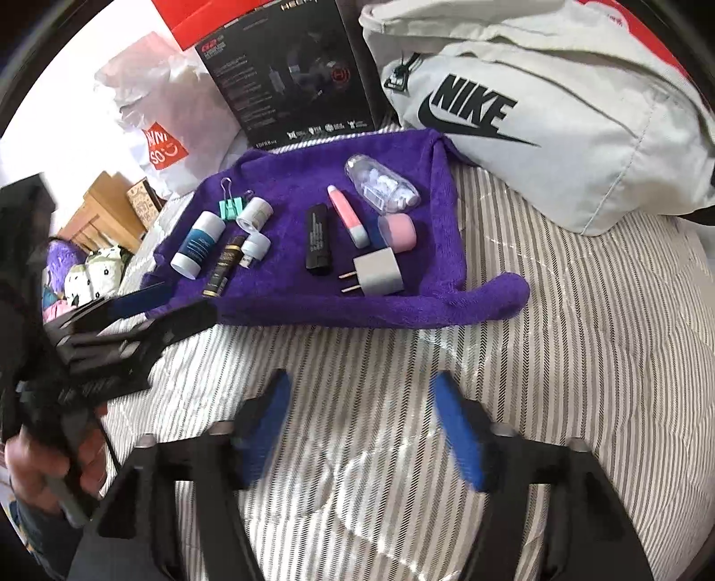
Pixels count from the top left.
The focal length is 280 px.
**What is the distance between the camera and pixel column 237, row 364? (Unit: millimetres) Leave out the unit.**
214

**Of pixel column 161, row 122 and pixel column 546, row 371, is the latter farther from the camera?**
no

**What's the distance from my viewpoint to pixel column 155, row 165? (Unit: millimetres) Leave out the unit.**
315

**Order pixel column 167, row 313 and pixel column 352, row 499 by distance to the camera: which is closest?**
pixel column 167, row 313

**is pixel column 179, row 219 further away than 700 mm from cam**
no

